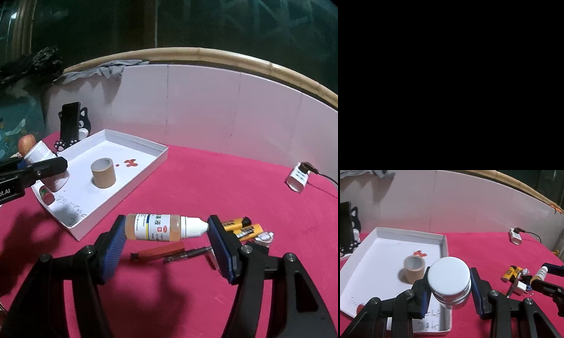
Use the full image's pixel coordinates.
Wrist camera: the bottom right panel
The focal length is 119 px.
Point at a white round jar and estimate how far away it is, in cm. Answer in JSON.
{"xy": [449, 280], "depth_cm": 7.9}
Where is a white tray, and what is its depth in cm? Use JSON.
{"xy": [445, 247], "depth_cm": 34.7}
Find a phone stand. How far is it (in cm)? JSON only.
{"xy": [356, 221], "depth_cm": 30.2}
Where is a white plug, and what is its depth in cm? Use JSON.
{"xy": [520, 287], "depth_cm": 26.0}
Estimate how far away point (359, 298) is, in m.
0.177
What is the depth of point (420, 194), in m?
0.379
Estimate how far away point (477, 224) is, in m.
0.526
